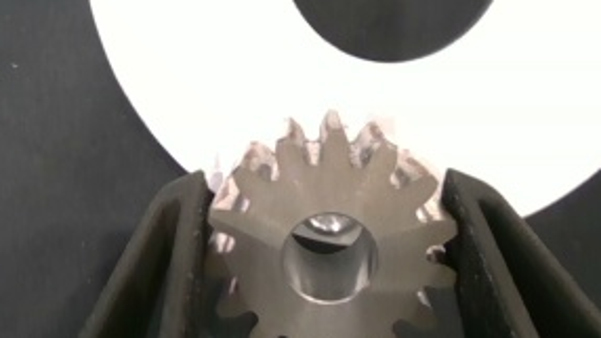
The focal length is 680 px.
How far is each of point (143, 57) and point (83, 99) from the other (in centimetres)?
2.1

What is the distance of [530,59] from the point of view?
0.513ft

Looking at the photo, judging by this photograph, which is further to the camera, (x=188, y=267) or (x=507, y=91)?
(x=507, y=91)

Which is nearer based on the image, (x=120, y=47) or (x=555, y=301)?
(x=555, y=301)

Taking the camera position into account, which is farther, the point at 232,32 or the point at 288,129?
the point at 232,32

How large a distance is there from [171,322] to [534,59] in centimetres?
10.8

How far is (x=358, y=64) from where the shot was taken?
15.6cm

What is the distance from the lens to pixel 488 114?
15.8 centimetres

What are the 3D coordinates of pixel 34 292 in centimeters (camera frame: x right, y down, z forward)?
(-7.0, 3.3, 17.3)

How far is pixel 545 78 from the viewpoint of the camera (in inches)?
6.18

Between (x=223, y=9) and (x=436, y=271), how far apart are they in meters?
0.08

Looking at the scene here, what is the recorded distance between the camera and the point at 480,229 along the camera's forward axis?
102 mm

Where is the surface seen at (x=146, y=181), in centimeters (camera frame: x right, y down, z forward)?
(-3.8, 0.3, 16.7)

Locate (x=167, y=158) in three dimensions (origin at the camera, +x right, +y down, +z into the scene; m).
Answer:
(-0.033, -0.002, 0.166)

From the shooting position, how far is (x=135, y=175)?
16.7 cm

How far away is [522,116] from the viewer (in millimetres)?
158

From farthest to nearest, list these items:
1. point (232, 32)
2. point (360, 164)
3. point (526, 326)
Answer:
point (232, 32)
point (360, 164)
point (526, 326)

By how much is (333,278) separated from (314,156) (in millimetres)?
23

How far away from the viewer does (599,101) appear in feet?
0.52

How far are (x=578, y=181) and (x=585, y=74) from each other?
24mm

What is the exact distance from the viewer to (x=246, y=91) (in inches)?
6.18

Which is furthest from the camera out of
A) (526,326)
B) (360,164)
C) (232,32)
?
(232,32)

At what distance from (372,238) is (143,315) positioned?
0.04 meters
